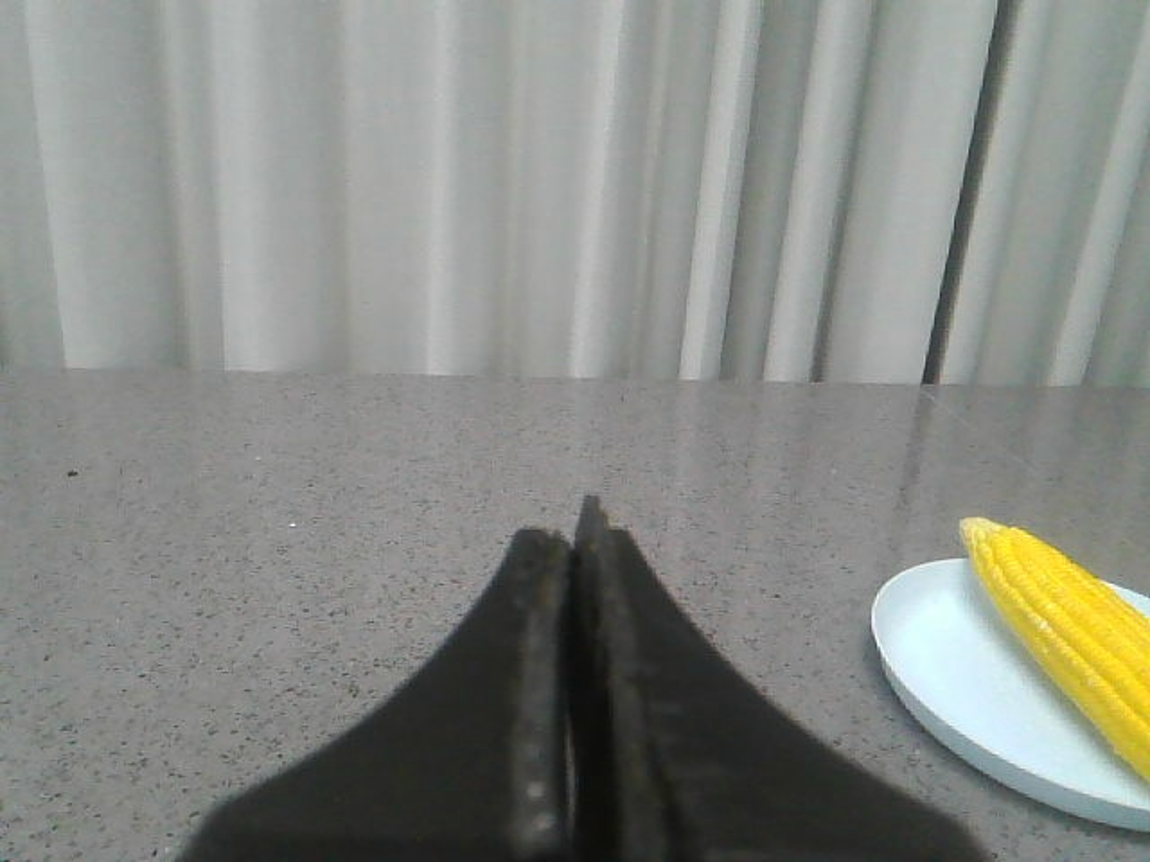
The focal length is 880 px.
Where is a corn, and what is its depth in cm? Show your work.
Position in the image: (1088, 638)
Opposite edges: (1039, 664), (1116, 597)
Size in the image = sqrt((1116 - 1039)^2 + (664 - 597)^2) = 102 px
True size ≈ 4.8 cm
Distance from the camera = focal length * true size / size in the image = 880 * 4.8 / 102 = 41.4 cm
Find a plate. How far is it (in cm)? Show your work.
Position in the image: (956, 665)
Opposite edges: (892, 579), (1087, 818)
Size in the image = sqrt((1087 - 892)^2 + (818 - 579)^2) = 308 px
True size ≈ 14.5 cm
Distance from the camera = focal length * true size / size in the image = 880 * 14.5 / 308 = 41.4 cm
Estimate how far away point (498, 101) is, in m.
0.740
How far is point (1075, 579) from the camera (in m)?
0.429
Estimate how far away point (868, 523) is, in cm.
57.8
